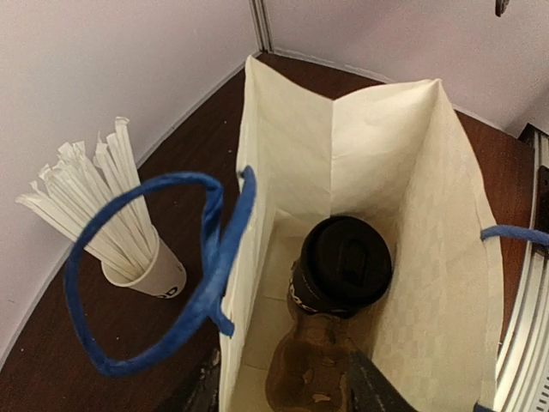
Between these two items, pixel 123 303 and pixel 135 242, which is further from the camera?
pixel 123 303

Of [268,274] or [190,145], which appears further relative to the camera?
[190,145]

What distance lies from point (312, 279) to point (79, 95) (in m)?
0.485

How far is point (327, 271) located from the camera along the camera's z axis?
0.234m

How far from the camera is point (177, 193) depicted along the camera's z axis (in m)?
0.488

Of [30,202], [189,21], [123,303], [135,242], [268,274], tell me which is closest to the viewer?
[30,202]

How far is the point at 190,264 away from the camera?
41.7cm

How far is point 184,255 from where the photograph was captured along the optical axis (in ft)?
1.397

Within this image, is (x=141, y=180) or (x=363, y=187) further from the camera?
(x=141, y=180)

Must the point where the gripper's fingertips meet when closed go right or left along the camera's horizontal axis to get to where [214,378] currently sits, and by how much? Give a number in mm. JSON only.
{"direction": "left", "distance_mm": 22}

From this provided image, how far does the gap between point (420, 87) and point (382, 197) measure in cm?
11.4

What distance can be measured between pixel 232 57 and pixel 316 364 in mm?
698

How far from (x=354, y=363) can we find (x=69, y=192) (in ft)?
0.999

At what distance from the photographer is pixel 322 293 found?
233 millimetres

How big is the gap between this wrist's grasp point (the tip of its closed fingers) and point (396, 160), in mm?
172

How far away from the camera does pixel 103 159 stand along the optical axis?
0.231 meters

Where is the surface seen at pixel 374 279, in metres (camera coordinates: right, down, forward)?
(0.079, 0.055, 0.235)

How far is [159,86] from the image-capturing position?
52.9 cm

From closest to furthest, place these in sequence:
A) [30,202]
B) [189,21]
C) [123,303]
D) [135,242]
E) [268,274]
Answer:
1. [30,202]
2. [135,242]
3. [268,274]
4. [123,303]
5. [189,21]

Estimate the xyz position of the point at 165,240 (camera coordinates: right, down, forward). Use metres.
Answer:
(-0.191, 0.042, 0.443)

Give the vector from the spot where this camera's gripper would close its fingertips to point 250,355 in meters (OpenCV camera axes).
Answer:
(-0.040, 0.122, 0.236)

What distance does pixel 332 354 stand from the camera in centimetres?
30.6

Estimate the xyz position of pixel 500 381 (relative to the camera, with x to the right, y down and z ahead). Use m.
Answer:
(0.293, 0.224, 0.266)

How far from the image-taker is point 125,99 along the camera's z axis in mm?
475

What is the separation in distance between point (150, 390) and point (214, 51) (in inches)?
27.24

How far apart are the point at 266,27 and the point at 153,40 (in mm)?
335

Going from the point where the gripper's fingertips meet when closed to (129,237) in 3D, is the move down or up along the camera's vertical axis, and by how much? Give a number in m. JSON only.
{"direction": "up", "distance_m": 0.027}
